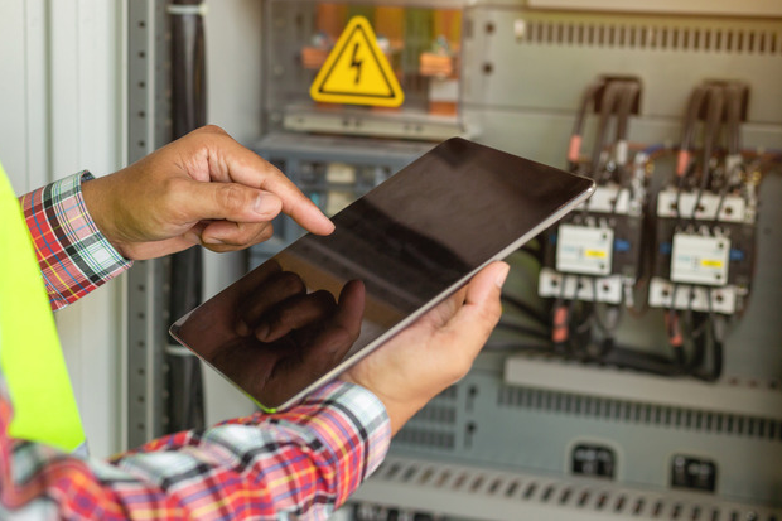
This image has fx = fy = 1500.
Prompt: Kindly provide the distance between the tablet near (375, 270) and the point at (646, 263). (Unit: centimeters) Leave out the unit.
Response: 45.0

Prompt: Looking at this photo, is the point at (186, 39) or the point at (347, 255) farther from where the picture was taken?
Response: point at (186, 39)

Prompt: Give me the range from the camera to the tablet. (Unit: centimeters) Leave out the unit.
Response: 86.5

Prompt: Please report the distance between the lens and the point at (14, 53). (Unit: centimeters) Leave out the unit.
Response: 104.6

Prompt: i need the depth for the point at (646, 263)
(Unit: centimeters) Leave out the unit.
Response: 124.9

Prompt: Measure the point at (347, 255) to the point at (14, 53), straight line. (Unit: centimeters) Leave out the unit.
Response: 31.3

